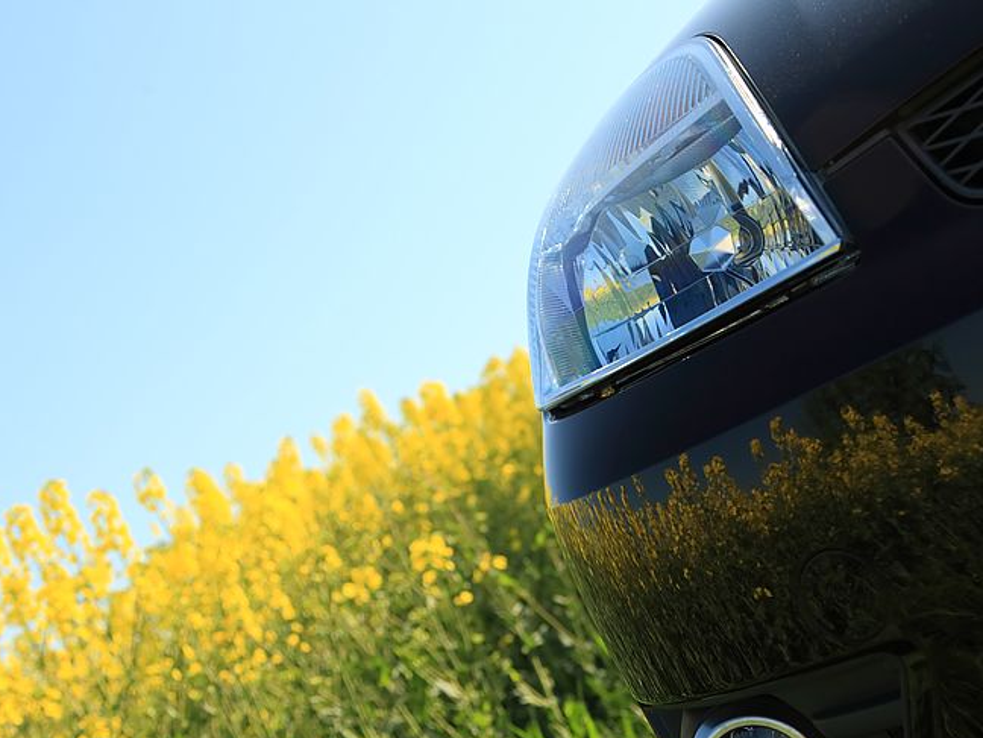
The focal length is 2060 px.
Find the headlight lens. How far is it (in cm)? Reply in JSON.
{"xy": [666, 223], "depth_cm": 161.4}
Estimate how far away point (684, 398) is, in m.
1.548
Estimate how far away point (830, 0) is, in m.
1.517
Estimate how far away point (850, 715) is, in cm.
150.4
